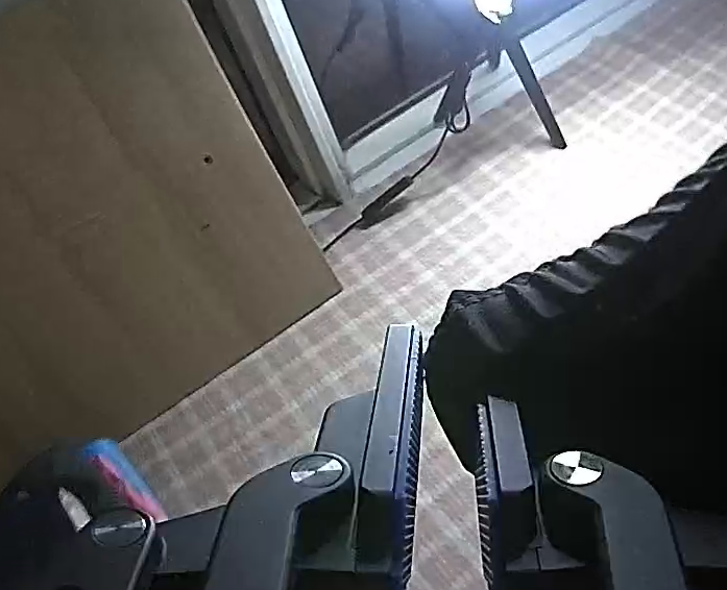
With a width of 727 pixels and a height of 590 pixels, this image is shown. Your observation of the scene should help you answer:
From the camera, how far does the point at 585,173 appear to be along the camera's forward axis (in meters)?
0.678

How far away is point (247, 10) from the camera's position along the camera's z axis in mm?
552

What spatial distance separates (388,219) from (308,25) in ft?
0.773

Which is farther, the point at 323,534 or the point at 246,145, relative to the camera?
the point at 246,145

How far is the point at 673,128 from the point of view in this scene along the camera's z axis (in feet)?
2.219

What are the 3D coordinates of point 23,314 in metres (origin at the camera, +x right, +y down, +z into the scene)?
(-0.322, 0.031, 0.551)

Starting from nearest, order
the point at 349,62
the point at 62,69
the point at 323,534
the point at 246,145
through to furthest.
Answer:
the point at 323,534, the point at 62,69, the point at 246,145, the point at 349,62

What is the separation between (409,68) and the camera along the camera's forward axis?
758mm

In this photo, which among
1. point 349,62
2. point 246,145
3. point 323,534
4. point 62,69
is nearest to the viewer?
point 323,534

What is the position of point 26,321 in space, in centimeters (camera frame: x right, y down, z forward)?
(-32.2, 3.8, 55.7)

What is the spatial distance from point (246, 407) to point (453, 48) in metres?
0.493

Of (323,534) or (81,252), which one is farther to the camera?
(81,252)

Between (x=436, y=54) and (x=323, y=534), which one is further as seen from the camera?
(x=436, y=54)

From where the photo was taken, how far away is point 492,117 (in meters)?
0.773

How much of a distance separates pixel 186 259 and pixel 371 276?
0.200 m

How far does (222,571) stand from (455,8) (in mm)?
719

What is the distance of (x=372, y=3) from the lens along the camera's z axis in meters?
0.670

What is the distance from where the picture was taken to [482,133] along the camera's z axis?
0.762 metres

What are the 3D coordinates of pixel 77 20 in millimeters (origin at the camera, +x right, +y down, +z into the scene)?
(-236, -207, 446)

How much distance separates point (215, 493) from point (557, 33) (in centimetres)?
72.6

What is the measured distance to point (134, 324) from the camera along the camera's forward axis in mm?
606

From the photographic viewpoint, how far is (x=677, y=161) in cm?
64.8

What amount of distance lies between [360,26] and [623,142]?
335 millimetres
